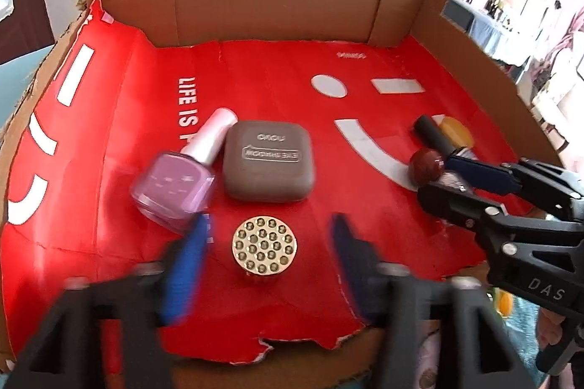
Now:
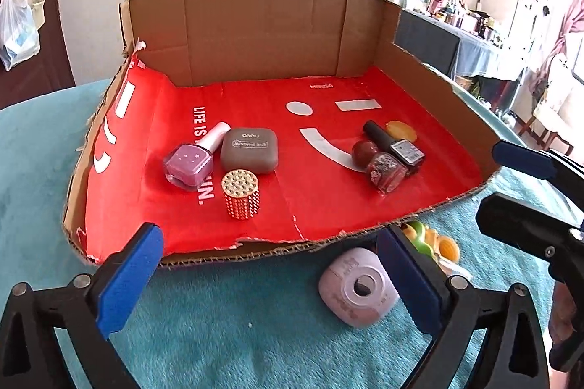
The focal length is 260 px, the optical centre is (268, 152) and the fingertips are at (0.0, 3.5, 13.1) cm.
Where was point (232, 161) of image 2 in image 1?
[243, 184]
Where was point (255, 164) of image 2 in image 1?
[281, 191]
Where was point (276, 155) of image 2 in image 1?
[312, 174]
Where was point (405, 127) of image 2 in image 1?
[459, 126]
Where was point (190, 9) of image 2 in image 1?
out of view
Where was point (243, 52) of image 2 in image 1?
[253, 2]
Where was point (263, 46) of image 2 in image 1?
out of view
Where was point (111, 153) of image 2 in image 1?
[47, 174]
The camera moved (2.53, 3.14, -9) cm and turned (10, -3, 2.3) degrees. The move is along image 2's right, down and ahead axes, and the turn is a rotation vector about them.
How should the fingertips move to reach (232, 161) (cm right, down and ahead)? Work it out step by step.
Match in image 1: (243, 184)
Lens distortion: small
Corrected for the turn = (243, 184) rotated by (-10, 3, -2.3) degrees = (258, 232)
Shift in y = 232 − 161 = 71 px
Pixels from centre = 232 − 152 = 80 px
Depth = (focal length × move down − pixels from centre × move ahead) / shift = (260 × 3.14 − 80 × (-9)) / 71 = (816.4 − (-720)) / 71 = 1536.4 / 71 = 21.6 cm
Right of the camera = (x − centre x) × depth / focal length = (232 − 268) × 21.6 / 260 = -3.0 cm
Down from the camera = (y − centre y) × depth / focal length = (161 − 152) × 21.6 / 260 = 0.7 cm
From the fingertips = (right, down, depth) − fingertips = (-3.0, 0.7, 21.6) − (0.0, 3.5, 13.1) = (-3.0, -2.8, 8.5) cm
Is that point where the fingertips would close? no
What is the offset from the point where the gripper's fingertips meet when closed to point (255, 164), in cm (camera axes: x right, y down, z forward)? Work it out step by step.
Match in image 1: (281, 191)
Lens distortion: small
Corrected for the turn = (281, 191) rotated by (-10, 3, -2.3) degrees = (298, 239)
Shift in y = 239 − 164 = 75 px
Pixels from centre = 239 − 152 = 87 px
Depth = (focal length × move down − pixels from centre × move ahead) / shift = (260 × 3.14 − 87 × (-9)) / 75 = (816.4 − (-783)) / 75 = 1599.4 / 75 = 21.3 cm
Right of the camera = (x − centre x) × depth / focal length = (255 − 268) × 21.3 / 260 = -1.1 cm
Down from the camera = (y − centre y) × depth / focal length = (164 − 152) × 21.3 / 260 = 1.0 cm
From the fingertips = (right, down, depth) − fingertips = (-1.1, 1.0, 21.3) − (0.0, 3.5, 13.1) = (-1.1, -2.5, 8.2) cm
Is that point where the fingertips would close? no
